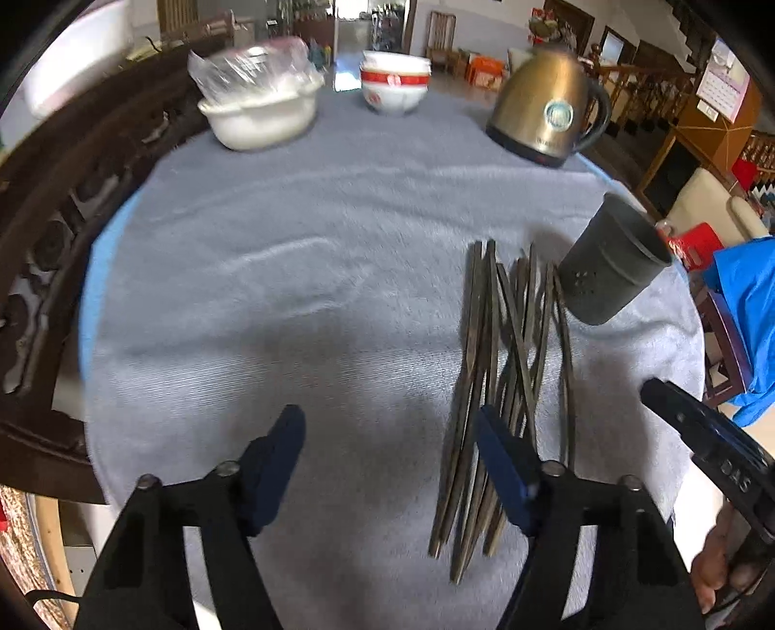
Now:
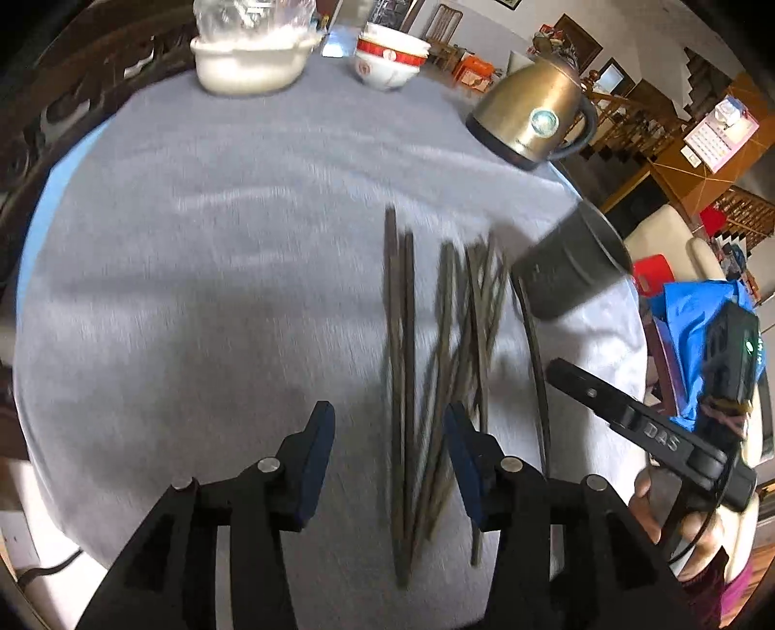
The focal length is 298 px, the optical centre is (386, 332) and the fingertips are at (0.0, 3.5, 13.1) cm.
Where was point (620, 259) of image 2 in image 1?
[657, 249]
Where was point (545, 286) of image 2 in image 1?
[589, 291]
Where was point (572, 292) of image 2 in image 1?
[617, 292]
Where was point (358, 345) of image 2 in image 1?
[411, 378]
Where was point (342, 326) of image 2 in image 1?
[396, 363]
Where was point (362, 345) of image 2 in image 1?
[414, 378]
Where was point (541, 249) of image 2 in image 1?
[580, 252]
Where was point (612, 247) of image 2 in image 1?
[646, 238]
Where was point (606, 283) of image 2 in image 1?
[650, 275]
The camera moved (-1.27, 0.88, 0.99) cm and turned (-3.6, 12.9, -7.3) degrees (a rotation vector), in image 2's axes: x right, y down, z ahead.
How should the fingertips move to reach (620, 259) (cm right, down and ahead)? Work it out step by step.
In image 1: (657, 249)
Lens distortion: too large to triangulate
Estimated depth ≈ 19.7 cm
Right of the camera ≈ 20.7 cm
Down from the camera ≈ -6.5 cm
Offset = (right, down, depth) - fingertips = (20.7, -6.5, 19.7) - (0.0, 3.5, 13.1) = (20.7, -10.0, 6.6) cm
If I closed now, would that point be between the fingertips? no
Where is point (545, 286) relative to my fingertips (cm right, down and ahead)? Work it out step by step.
In image 1: (589, 291)
Lens distortion: too large to triangulate
Estimated depth ≈ 22.8 cm
Right of the camera ≈ 13.6 cm
Down from the camera ≈ -4.0 cm
Offset = (right, down, depth) - fingertips = (13.6, -4.0, 22.8) - (0.0, 3.5, 13.1) = (13.6, -7.5, 9.7) cm
If I closed now, would that point be between the fingertips? no
